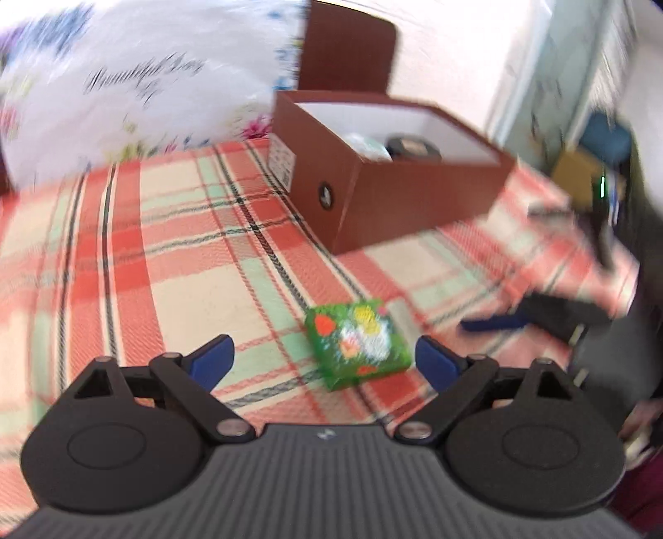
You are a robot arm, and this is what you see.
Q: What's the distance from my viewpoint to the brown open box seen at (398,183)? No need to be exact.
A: Somewhere near 10 in.
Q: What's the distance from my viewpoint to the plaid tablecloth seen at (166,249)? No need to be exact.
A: Somewhere near 10 in.
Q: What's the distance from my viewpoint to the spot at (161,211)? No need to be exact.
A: Somewhere near 11 in.
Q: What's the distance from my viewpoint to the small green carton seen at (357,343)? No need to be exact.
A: Somewhere near 8 in.
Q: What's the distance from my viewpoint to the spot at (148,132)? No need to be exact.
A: Somewhere near 14 in.
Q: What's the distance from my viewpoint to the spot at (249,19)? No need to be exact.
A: Somewhere near 13 in.
